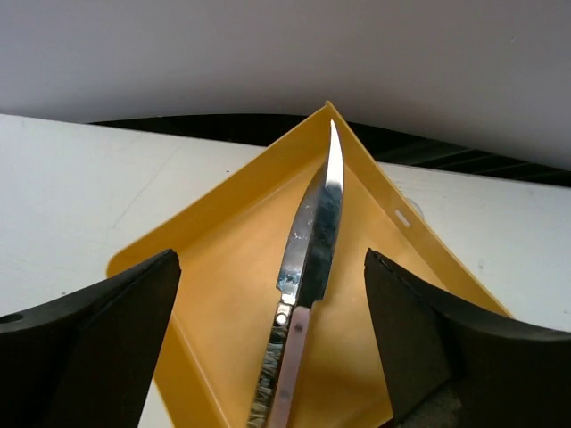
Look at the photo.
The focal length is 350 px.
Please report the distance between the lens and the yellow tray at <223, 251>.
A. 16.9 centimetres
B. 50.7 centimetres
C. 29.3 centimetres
C
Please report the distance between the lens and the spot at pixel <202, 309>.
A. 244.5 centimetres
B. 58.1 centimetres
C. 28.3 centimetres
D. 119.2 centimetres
C
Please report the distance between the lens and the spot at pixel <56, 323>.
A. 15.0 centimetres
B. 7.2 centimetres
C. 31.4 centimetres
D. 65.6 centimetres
B
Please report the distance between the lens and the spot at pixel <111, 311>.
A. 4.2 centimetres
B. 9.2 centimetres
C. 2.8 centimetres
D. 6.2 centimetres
B
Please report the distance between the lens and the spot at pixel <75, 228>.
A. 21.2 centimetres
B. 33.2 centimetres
B
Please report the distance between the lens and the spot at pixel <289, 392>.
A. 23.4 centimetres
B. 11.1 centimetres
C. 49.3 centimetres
A
